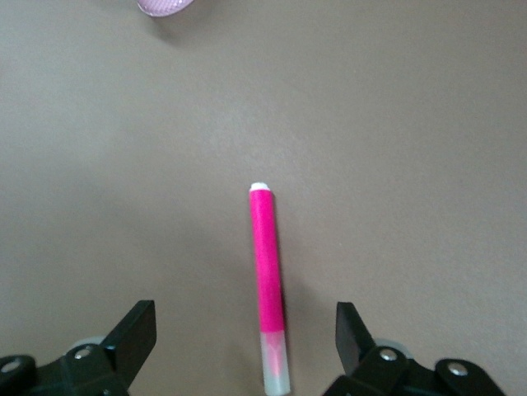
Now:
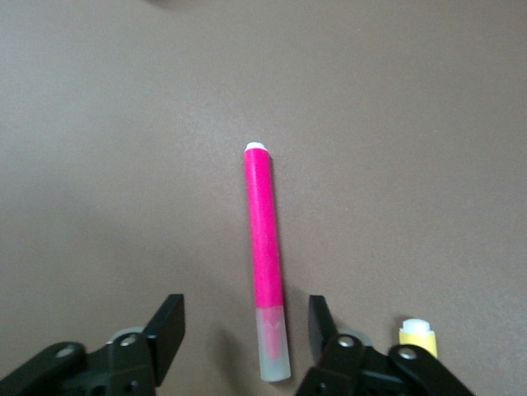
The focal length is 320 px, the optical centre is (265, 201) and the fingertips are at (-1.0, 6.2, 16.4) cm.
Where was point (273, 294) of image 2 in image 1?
[275, 320]
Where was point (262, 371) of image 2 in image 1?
[266, 387]
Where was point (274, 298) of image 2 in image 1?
[276, 323]
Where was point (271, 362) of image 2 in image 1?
[273, 380]
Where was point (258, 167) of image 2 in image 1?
[261, 207]
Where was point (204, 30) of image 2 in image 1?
[212, 68]
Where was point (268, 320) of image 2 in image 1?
[271, 344]
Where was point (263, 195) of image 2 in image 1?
[267, 231]
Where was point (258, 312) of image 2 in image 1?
[262, 335]
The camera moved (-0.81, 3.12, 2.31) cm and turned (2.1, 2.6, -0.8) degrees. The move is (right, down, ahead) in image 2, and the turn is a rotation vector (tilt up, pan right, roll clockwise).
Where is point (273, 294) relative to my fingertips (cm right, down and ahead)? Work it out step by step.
Match in image 1: (275, 320)
Lens distortion: small
With the camera's turn undone = (275, 320) rotated by (-2.1, -2.6, 0.8) degrees = (259, 334)
Disparity in y = 334 - 294 = 40 px
Pixels from centre = 334 - 201 = 133 px
Depth = (focal length × move down - pixels from centre × move ahead) / disparity = (320 × 3.12 - 133 × 2.31) / 40 = (998.4 - 307.23) / 40 = 691.17 / 40 = 17.3 cm
Right of the camera = (x - centre x) × depth / focal length = (273 - 265) × 17.3 / 320 = 0.4 cm
Down from the camera = (y - centre y) × depth / focal length = (294 - 201) × 17.3 / 320 = 5.0 cm
Offset = (right, down, depth) - fingertips = (0.4, 5.0, 17.3) - (-1.0, 6.2, 16.4) = (1.4, -1.2, 0.9) cm
If I closed now, would that point be between the fingertips? maybe
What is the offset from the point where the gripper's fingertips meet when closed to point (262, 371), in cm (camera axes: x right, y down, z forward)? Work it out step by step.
Match in image 1: (266, 387)
Lens distortion: small
With the camera's turn undone = (266, 387) rotated by (-2.1, -2.6, 0.8) degrees = (249, 403)
Disparity in y = 403 - 371 = 32 px
Pixels from centre = 403 - 201 = 202 px
Depth = (focal length × move down - pixels from centre × move ahead) / disparity = (320 × 3.12 - 202 × 2.31) / 32 = (998.4 - 466.62) / 32 = 531.78 / 32 = 16.6 cm
Right of the camera = (x - centre x) × depth / focal length = (262 - 265) × 16.6 / 320 = -0.2 cm
Down from the camera = (y - centre y) × depth / focal length = (371 - 201) × 16.6 / 320 = 8.8 cm
Offset = (right, down, depth) - fingertips = (-0.2, 8.8, 16.6) - (-1.0, 6.2, 16.4) = (0.8, 2.6, 0.2) cm
If I closed now, would that point be between the fingertips? no
